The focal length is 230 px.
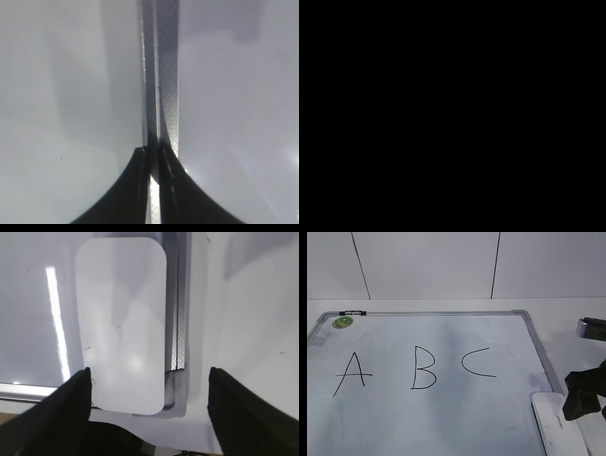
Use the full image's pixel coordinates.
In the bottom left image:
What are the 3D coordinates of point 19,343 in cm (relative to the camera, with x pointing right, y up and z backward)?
(-12.2, -0.7, -21.6)

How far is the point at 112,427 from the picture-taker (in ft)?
0.80

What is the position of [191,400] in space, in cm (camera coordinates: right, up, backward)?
(3.9, -6.2, -21.7)

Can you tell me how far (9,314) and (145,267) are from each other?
142 mm

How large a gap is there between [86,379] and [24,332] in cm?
13.4

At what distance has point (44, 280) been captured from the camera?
0.19 m

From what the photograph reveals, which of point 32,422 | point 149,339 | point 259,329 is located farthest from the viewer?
point 259,329

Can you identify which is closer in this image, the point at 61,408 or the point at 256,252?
the point at 61,408

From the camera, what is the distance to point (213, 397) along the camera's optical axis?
111 millimetres

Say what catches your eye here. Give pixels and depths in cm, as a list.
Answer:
- eraser (121, 324): 15.6 cm

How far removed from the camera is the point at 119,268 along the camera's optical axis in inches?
5.82

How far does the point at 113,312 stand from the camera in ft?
0.51

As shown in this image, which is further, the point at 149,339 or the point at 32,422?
the point at 149,339

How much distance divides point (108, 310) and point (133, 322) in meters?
0.02

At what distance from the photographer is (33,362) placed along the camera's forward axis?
8.65 inches

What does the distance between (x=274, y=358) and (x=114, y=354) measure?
0.13m

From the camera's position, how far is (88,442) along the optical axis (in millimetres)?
252

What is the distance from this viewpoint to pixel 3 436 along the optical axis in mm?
63
